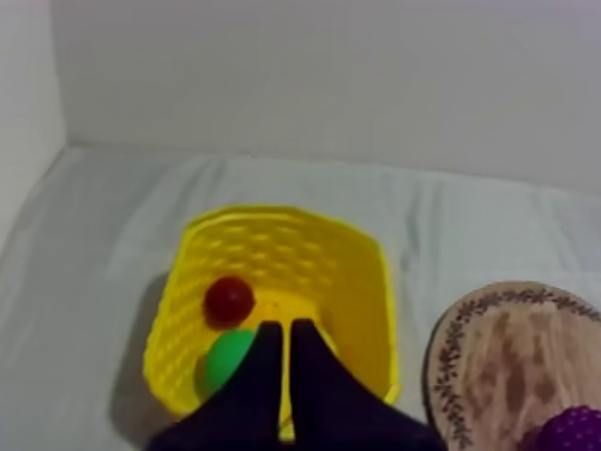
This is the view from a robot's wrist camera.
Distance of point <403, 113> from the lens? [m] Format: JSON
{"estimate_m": 0.665}
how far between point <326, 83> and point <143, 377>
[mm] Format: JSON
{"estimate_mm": 457}
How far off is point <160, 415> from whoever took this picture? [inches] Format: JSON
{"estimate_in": 15.3}
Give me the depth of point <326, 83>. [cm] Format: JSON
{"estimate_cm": 64.0}
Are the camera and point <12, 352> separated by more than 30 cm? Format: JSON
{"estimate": true}
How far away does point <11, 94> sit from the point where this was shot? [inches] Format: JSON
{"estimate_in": 19.9}
